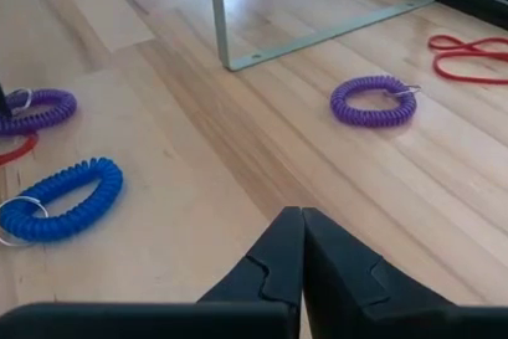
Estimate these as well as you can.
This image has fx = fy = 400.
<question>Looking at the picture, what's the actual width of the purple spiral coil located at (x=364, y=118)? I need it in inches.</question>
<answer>In reality, the purple spiral coil located at (x=364, y=118) is 2.1 in wide.</answer>
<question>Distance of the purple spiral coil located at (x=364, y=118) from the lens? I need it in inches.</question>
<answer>The range from the camera to the purple spiral coil located at (x=364, y=118) is 9.7 in.</answer>
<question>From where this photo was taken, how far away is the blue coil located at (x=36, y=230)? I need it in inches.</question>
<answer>The blue coil located at (x=36, y=230) appears at a camera distance of 7.2 in.</answer>
